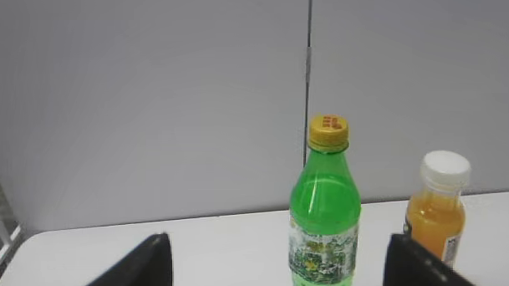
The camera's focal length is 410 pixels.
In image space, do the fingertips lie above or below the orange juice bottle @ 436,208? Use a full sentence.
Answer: In the photo, the fingertips are below the orange juice bottle @ 436,208.
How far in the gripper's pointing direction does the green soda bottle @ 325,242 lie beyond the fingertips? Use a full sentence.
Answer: The remaining forward travel before the fingers are even with the green soda bottle @ 325,242 is 19.7 centimetres.
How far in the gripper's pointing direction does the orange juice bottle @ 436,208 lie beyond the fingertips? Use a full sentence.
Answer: The remaining forward travel before the fingers are even with the orange juice bottle @ 436,208 is 24.1 centimetres.
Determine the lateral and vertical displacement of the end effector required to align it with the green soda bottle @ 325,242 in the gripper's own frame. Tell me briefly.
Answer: It's 4.4 centimetres to the right and 11.6 centimetres down.
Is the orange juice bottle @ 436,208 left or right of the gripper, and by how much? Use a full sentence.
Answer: Lining my fingers up with the orange juice bottle @ 436,208 takes a sideways move of 15.1 centimetres to the right.
